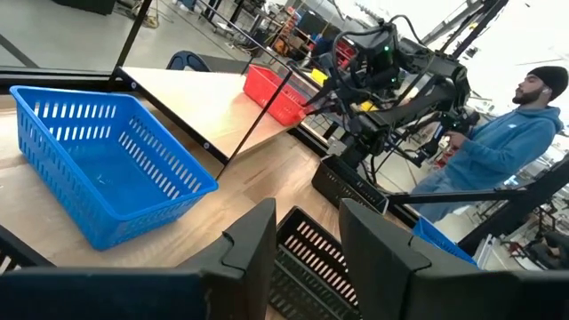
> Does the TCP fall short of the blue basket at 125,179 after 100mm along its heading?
Yes
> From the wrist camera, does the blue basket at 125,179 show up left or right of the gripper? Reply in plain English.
Left.
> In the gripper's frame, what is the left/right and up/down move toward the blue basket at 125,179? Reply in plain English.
The gripper should go 179mm left and 63mm down.
